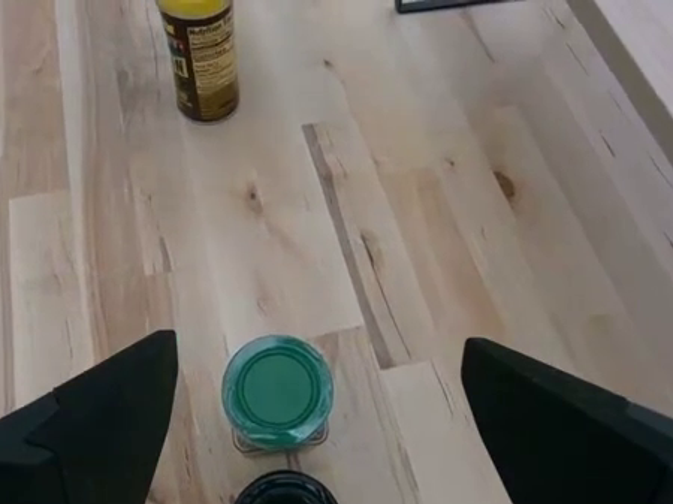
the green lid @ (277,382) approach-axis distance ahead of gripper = 72 millimetres
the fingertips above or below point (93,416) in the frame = above
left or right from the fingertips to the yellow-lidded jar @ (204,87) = left
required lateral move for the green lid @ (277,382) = left
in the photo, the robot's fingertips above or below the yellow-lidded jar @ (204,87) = below
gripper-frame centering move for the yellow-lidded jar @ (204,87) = 63 millimetres to the left, 57 millimetres up
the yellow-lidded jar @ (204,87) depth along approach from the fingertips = 270 millimetres
